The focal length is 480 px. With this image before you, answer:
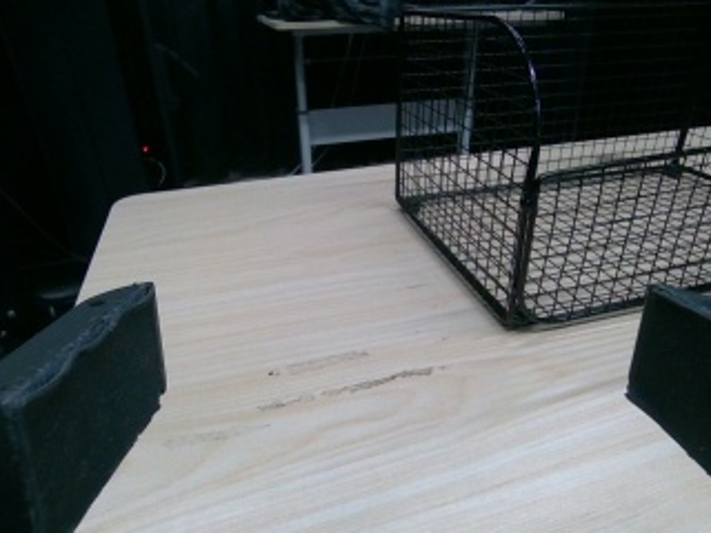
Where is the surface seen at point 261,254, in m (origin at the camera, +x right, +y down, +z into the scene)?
(-0.075, -0.010, 0.381)

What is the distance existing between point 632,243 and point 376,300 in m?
0.212

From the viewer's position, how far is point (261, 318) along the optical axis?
0.306 metres

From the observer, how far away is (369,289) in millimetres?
332

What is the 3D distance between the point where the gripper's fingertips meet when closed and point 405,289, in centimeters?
22.0

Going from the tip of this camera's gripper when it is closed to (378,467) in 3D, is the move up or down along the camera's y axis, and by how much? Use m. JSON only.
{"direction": "down", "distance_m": 0.081}

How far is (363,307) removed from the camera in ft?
1.031

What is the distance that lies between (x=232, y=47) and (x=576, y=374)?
2110mm

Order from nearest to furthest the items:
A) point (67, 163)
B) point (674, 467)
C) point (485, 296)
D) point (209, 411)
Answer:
point (674, 467) < point (209, 411) < point (485, 296) < point (67, 163)

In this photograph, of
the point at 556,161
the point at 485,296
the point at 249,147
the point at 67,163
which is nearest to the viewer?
the point at 485,296

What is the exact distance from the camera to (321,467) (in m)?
0.209

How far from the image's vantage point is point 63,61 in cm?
118.0

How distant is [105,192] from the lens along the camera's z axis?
1.348 metres

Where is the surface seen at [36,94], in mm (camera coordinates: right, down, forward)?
(-794, -429, 1180)

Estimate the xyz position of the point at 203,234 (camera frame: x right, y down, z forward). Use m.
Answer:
(-0.132, -0.028, 0.417)

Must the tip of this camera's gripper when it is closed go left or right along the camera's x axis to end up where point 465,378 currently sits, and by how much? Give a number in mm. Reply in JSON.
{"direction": "right", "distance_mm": 48}

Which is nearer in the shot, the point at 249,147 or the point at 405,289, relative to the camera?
the point at 405,289

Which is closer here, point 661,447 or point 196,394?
point 661,447

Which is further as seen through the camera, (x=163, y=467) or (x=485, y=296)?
(x=485, y=296)

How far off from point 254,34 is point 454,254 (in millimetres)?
1993

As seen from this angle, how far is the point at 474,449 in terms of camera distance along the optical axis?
0.215m

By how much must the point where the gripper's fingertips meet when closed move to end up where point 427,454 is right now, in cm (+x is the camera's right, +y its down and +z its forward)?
(2.2, 7.7, 10.1)

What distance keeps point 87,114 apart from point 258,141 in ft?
3.334

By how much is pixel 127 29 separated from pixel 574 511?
1.575 meters

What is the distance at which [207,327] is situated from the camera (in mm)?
300

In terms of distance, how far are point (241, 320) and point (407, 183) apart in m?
0.248

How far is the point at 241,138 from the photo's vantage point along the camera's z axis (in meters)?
2.189
